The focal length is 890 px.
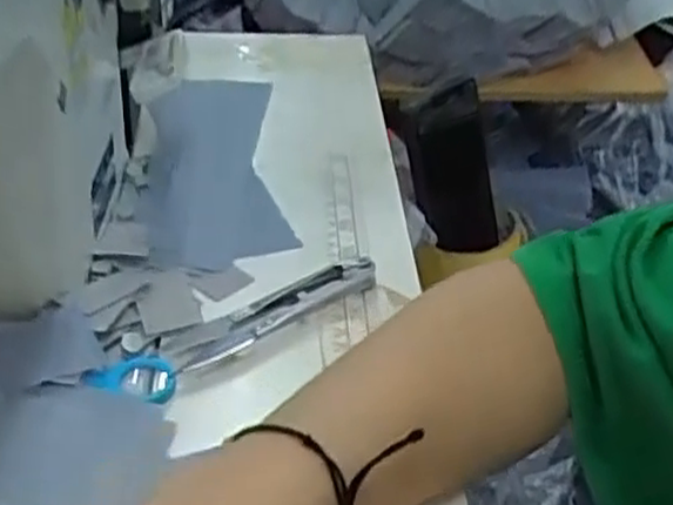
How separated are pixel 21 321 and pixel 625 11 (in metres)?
0.597

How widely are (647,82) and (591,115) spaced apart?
0.228 ft

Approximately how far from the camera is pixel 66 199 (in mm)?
396

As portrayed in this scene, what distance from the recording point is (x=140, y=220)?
47.2cm

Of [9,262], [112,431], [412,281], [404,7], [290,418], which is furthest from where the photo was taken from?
[404,7]

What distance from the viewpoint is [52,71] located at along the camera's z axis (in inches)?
13.23

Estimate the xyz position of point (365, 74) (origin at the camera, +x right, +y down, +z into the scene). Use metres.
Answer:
(0.023, -0.142, 0.713)

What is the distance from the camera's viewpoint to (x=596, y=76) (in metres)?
0.760

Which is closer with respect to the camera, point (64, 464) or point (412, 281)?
point (64, 464)

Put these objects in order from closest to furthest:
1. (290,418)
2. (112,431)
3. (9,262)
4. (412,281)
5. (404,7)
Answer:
(290,418) → (112,431) → (9,262) → (412,281) → (404,7)

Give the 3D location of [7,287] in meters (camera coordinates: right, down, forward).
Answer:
(-0.143, 0.015, 0.383)

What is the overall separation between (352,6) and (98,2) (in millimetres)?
513

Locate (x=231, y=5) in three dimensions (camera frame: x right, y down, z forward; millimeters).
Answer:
(-85, -202, 727)

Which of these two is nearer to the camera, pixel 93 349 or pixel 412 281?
pixel 93 349

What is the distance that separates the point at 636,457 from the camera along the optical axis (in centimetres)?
34.4

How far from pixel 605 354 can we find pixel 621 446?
37mm

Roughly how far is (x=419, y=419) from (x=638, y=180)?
48.8 centimetres

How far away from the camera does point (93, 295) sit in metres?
0.399

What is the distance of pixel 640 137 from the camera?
29.73 inches

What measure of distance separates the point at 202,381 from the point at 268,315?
4.4 cm

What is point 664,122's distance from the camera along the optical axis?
758 mm

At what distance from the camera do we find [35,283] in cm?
39.0
